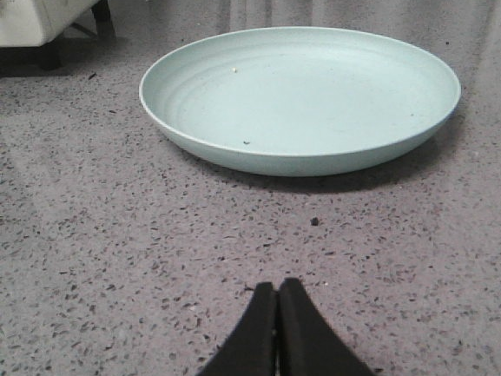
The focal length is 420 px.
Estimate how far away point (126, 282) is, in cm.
17.7
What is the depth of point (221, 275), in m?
0.179
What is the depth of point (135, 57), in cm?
38.6
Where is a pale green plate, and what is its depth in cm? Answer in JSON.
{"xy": [217, 145], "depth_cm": 20.9}
